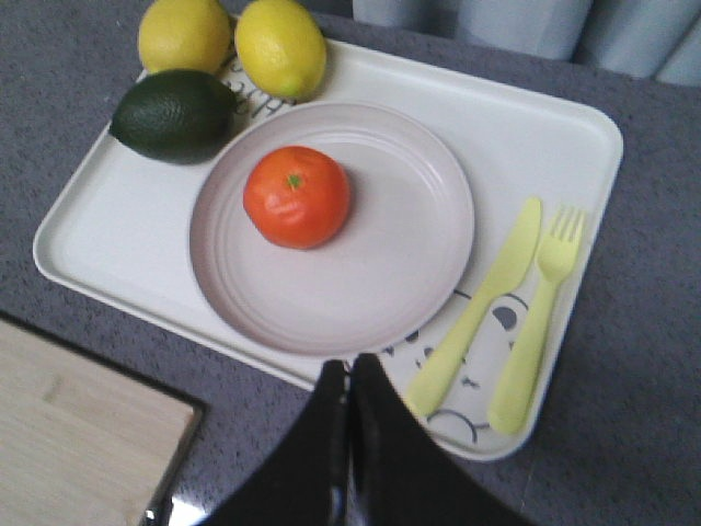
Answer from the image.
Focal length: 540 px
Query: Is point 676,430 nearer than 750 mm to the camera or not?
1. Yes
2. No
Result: 1
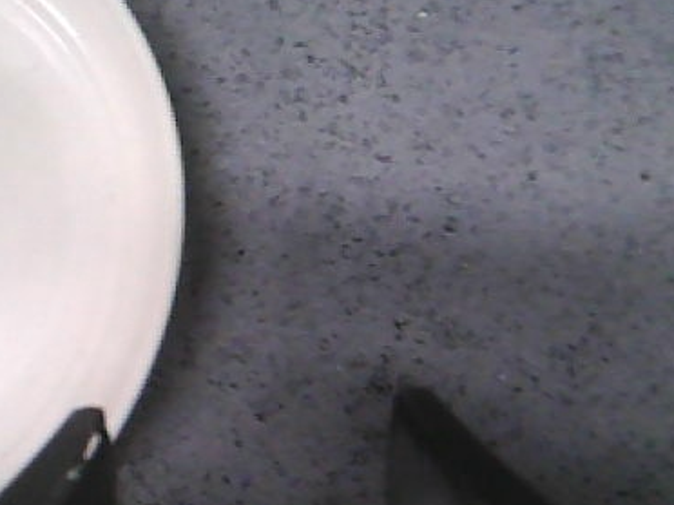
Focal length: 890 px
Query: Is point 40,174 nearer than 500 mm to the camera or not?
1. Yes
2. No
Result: 1
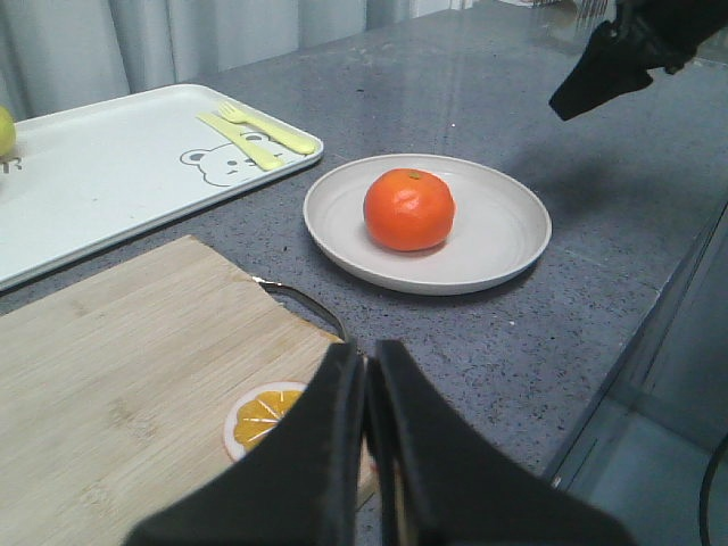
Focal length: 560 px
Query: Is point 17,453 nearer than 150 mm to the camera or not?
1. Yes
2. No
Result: 2
